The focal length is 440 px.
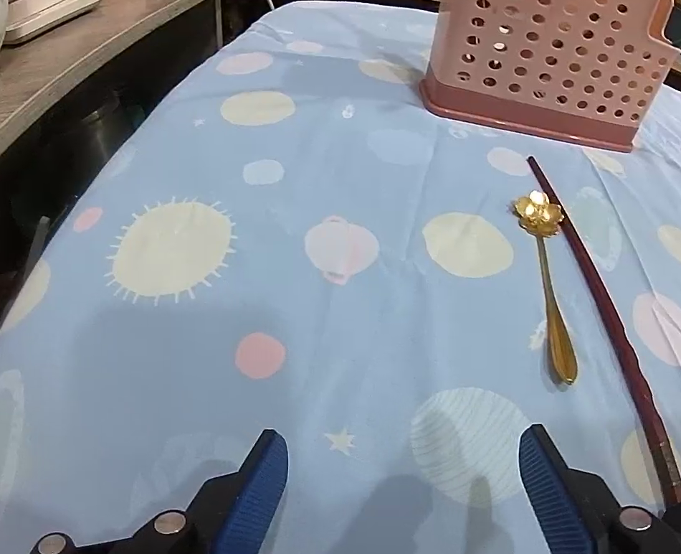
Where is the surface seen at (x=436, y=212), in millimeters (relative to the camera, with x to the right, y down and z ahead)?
(50, -34, 226)

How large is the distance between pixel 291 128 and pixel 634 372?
0.794ft

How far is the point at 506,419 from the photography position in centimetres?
15.1

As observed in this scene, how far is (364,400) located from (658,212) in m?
0.247

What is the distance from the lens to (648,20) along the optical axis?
212 mm

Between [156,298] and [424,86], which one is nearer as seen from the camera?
[156,298]

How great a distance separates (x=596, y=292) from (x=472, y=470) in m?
0.117

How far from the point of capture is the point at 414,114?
293 mm

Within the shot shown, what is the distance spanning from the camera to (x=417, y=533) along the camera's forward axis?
0.407ft

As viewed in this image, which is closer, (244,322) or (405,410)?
(405,410)

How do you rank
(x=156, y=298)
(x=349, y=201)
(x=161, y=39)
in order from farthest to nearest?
(x=161, y=39) → (x=349, y=201) → (x=156, y=298)

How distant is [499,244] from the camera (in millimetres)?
214

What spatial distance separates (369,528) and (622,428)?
4.39 inches

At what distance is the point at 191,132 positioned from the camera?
0.271 meters

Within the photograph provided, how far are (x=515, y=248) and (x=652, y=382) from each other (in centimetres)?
9.7

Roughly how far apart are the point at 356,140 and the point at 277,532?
0.727 ft

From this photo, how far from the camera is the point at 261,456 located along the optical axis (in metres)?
0.101

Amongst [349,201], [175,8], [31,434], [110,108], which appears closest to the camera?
[31,434]

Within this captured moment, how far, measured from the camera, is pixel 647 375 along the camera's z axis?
163 mm

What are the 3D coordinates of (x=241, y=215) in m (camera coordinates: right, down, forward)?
(-0.050, -0.031, 0.219)

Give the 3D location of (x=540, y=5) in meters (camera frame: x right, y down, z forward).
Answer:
(0.120, -0.180, 0.224)

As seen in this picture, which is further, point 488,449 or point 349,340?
point 349,340

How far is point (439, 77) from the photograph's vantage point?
0.286m
